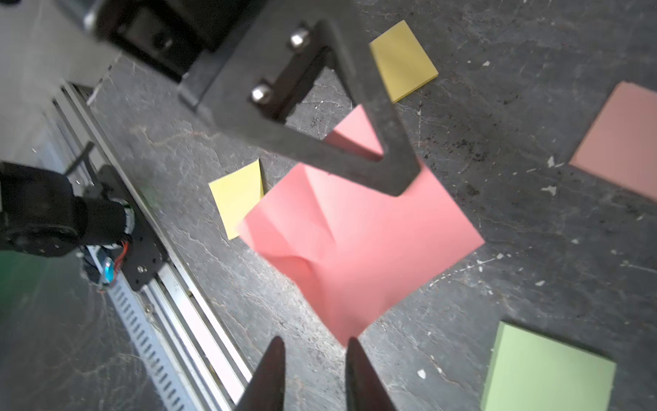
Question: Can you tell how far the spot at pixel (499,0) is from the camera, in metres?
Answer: Depth: 0.274 metres.

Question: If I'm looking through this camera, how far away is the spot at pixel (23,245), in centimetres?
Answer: Close to 25.2 centimetres.

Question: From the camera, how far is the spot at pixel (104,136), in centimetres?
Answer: Somewhere near 40.7 centimetres.

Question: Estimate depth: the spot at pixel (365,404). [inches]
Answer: Looks like 2.5 inches.

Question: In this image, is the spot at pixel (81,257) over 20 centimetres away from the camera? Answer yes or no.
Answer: yes

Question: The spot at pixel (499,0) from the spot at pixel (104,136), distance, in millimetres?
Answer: About 586 millimetres.

